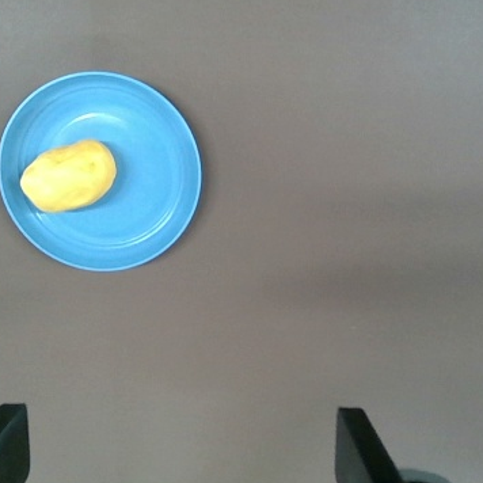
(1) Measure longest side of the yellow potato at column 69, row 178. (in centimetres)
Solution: My estimate is 8.9 cm.
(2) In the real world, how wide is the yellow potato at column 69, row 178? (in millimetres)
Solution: My estimate is 60 mm.
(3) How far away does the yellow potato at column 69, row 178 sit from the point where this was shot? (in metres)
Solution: It's about 0.486 m away.
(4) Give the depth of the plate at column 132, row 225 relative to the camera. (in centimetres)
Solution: It's roughly 54.8 cm from the lens.
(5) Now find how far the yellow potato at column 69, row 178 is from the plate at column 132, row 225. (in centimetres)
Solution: I get 8.9 cm.
